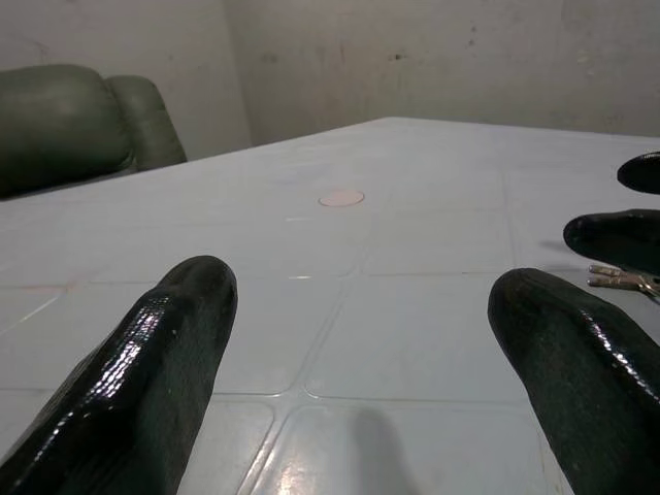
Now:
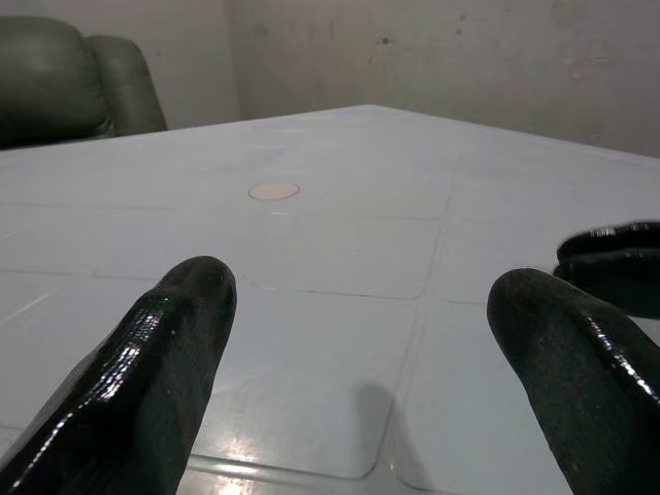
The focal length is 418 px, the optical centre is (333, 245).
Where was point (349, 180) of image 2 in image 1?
[407, 184]
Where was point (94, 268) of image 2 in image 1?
hidden
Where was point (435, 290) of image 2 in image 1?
[535, 265]
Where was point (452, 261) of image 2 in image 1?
[538, 241]
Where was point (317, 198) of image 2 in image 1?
[385, 201]
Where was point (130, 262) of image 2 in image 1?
[242, 269]
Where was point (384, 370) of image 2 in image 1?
hidden
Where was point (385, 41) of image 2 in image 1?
[397, 57]
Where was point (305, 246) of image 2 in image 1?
[398, 242]
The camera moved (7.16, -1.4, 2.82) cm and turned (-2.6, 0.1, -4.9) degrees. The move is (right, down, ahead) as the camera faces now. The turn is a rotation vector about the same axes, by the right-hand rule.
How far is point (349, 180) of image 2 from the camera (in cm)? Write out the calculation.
In image 1: (407, 184)
Lens distortion: small
With the camera's turn undone = (407, 184) rotated by (2.6, -0.1, 4.9) degrees = (413, 171)
Disparity in x = 413 - 349 = 64 px
Pixels from centre = 413 - 333 = 80 px
Depth = (focal length · move right - pixels from centre · move ahead) / disparity = (418 · 7.16 - 80 · 2.82) / 64 = (2992.88 - 225.6) / 64 = 2767.28 / 64 = 43.2 cm
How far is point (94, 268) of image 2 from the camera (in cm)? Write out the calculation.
In image 1: hidden, so can't triangulate
Estimated depth ≈ 28.4 cm
